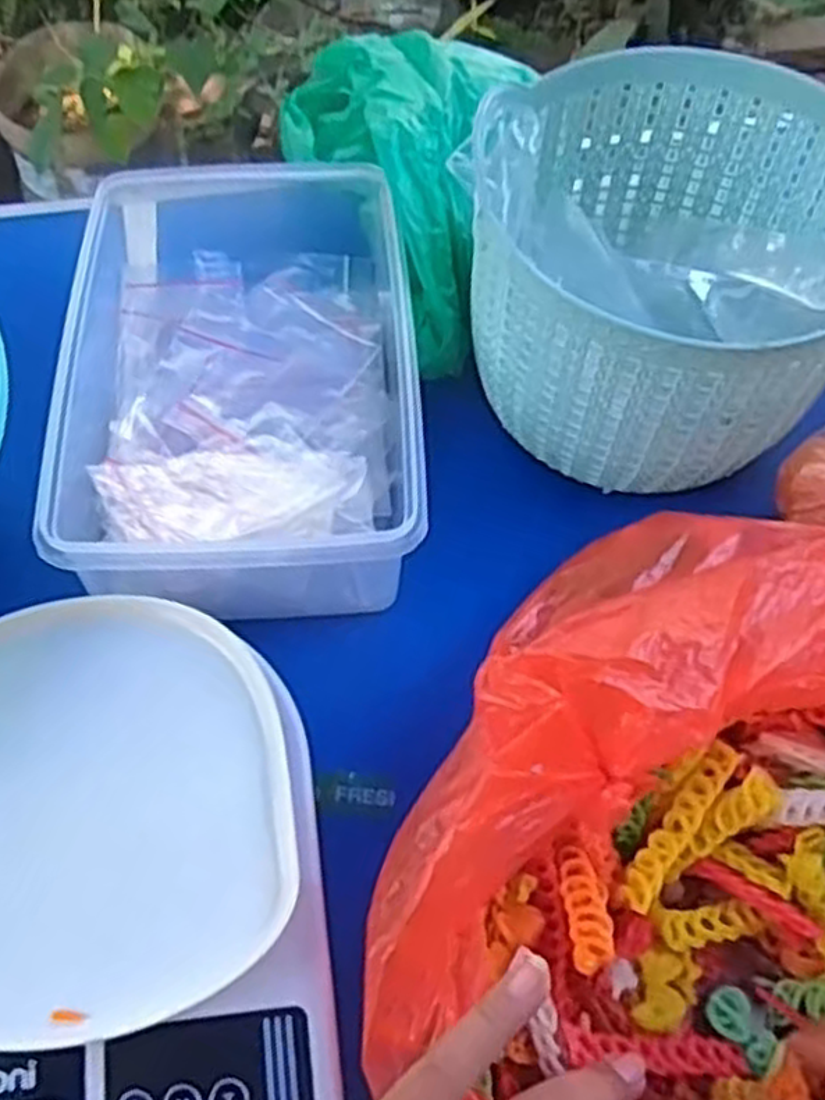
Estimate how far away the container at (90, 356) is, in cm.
45.8
